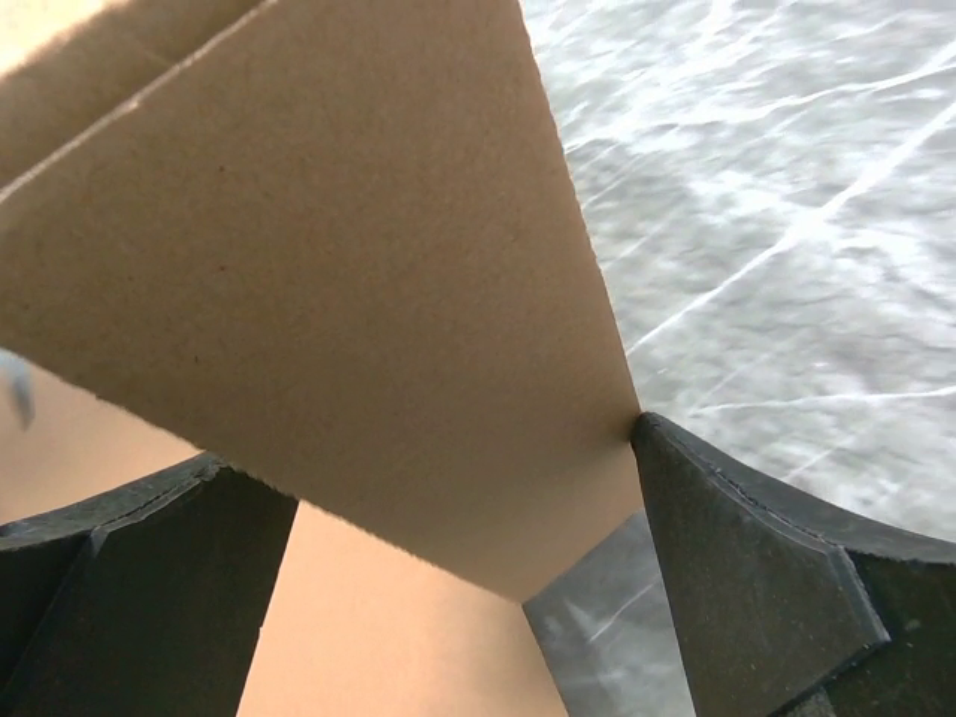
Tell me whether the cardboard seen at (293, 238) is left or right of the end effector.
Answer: left
